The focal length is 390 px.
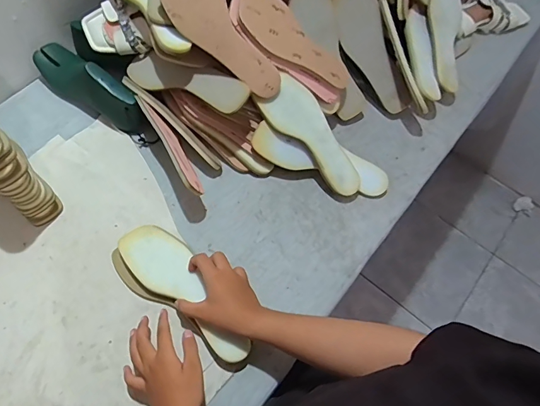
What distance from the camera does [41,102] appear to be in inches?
26.90

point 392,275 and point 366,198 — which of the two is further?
point 392,275

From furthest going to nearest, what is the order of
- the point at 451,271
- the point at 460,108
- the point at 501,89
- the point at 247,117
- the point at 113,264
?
the point at 451,271
the point at 501,89
the point at 460,108
the point at 247,117
the point at 113,264

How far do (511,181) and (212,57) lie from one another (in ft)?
4.79

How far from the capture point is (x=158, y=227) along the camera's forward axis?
586 mm

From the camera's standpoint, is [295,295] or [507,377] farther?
[295,295]

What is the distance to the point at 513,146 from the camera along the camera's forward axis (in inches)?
60.47

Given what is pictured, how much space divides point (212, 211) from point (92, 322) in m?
0.26

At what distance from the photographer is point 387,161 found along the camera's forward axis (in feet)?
2.47

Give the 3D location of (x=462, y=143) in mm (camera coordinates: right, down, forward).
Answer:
(706, -222, 1622)

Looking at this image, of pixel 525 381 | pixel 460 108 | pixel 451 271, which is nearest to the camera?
pixel 525 381

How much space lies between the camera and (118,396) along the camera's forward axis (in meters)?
0.50

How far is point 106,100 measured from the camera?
2.102ft

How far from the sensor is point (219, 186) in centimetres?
67.5

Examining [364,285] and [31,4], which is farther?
[364,285]

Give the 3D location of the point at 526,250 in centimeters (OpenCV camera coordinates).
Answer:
(89.7, 17.4, 156.8)

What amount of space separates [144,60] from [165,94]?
7.3cm

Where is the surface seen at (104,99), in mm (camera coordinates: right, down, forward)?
(-287, -179, 642)

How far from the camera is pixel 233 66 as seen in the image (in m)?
0.60

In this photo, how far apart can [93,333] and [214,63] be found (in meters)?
0.44

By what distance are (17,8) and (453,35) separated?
804 millimetres

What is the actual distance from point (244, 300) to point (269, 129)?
0.29 meters

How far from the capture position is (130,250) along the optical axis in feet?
1.83
